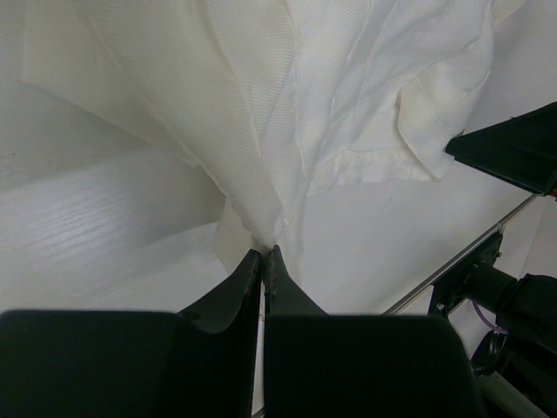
How far does the camera sit from the spot at (391, 262)? (Unit: metres) Just the number. 0.391
How far is the spot at (467, 274) from where the picture was taken? (Unit: metres) Just the number. 0.522
Estimate the camera's range to the spot at (319, 278). (Unit: metres) Just the number. 0.318
Depth of the spot at (64, 165) from the viewer? (Unit: metres) Just the number. 0.159
Range to the spot at (402, 181)? (Unit: metres) Just the number. 0.338
Camera-to-spot at (391, 102) range? (Unit: metres) Just the number. 0.274
